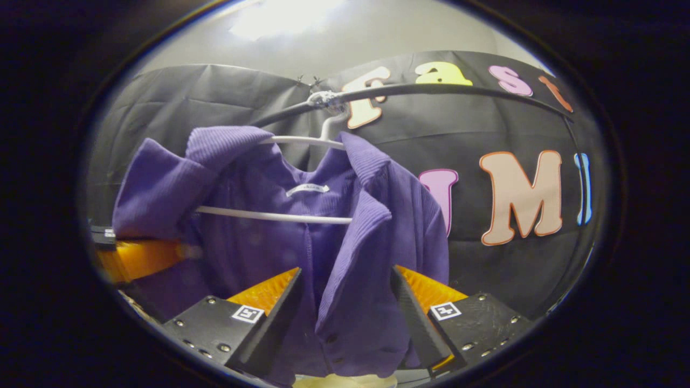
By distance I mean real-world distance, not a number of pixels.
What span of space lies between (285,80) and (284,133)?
463 mm

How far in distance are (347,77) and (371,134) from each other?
1.733 feet

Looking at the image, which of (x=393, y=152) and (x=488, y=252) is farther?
(x=393, y=152)

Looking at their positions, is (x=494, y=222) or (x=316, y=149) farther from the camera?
(x=316, y=149)

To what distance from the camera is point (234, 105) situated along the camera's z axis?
1.688 feet

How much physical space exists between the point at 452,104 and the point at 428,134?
18.2cm

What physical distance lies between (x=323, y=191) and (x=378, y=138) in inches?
18.99

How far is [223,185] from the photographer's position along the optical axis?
133mm

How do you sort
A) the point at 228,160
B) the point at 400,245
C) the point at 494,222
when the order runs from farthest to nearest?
the point at 494,222
the point at 400,245
the point at 228,160

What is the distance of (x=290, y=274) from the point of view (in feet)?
0.404

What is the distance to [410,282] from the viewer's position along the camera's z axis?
10.7cm

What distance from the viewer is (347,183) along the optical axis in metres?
0.212

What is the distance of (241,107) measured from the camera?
540 millimetres

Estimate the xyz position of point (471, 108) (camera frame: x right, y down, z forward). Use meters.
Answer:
(0.426, -0.351, 0.394)

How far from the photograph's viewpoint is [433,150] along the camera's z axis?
1.563 feet

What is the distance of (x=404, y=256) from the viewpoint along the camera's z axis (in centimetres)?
21.4

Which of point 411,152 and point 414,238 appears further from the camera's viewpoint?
point 411,152

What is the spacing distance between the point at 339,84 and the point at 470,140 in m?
0.776

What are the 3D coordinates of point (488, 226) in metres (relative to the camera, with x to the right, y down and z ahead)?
(0.404, 0.092, 0.365)

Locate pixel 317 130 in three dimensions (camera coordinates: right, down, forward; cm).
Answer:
(-14.0, -37.2, 76.2)

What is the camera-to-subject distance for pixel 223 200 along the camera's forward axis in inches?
5.14

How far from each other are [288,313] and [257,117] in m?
0.786

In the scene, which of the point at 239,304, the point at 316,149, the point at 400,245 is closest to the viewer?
the point at 239,304
